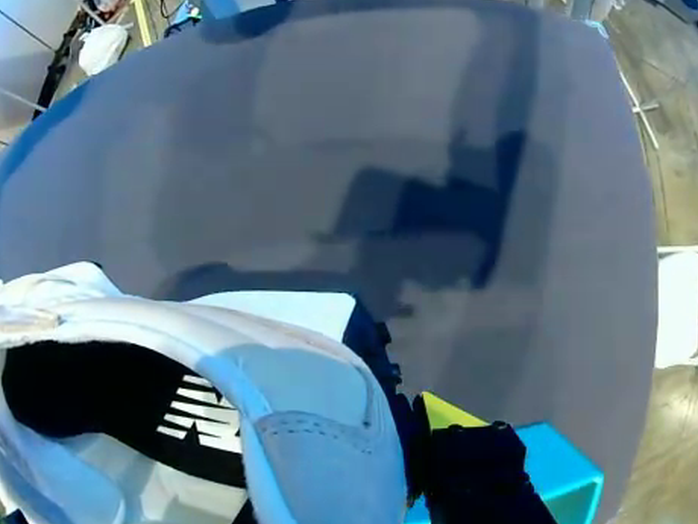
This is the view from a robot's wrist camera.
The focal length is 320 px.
What is the depth value of the spot at 465,245?
[A] 65.2cm
[B] 229.2cm
[C] 34.8cm
[D] 122.2cm
[C] 34.8cm
What's the distance to the spot at 591,66 from the camera position?
[A] 33.3cm
[B] 67.2cm
[A] 33.3cm
Range to the spot at 264,190?
[A] 19.0cm
[B] 36.5cm
[B] 36.5cm
depth of the spot at 301,58
[A] 65.5cm
[B] 36.5cm
[C] 117.6cm
[D] 20.3cm
[B] 36.5cm
